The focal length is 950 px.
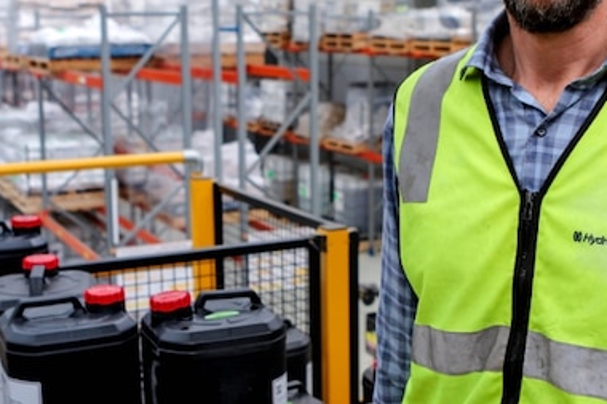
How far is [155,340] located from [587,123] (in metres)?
1.01

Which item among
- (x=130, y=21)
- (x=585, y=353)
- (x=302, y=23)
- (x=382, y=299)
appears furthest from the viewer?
(x=302, y=23)

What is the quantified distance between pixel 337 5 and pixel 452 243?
9.48 metres

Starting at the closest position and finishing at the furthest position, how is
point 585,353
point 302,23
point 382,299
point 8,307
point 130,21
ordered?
point 585,353 → point 382,299 → point 8,307 → point 130,21 → point 302,23

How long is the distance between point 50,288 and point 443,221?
1291 millimetres

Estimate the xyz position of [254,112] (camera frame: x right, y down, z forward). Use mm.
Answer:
(-614, -1126, 11946)

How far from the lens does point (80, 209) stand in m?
8.52

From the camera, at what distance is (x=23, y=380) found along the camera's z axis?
73.1 inches

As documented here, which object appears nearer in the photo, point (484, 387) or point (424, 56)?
point (484, 387)

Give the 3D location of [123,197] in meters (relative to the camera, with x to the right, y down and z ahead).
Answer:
(-1.54, -0.04, 8.13)

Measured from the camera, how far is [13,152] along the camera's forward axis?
8.81 metres

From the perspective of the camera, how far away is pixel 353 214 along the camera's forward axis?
11433mm

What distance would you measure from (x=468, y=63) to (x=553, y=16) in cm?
16

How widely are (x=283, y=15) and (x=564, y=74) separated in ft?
32.0

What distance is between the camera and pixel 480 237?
1349 mm

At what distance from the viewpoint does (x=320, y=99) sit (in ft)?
41.3

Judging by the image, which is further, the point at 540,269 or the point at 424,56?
the point at 424,56

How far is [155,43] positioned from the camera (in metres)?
7.32

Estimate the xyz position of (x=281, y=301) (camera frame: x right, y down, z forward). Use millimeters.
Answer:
(-72, 328, 3180)

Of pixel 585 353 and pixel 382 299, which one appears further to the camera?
pixel 382 299

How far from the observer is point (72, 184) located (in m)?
7.76

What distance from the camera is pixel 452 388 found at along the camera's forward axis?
141 centimetres

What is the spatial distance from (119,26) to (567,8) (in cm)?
706
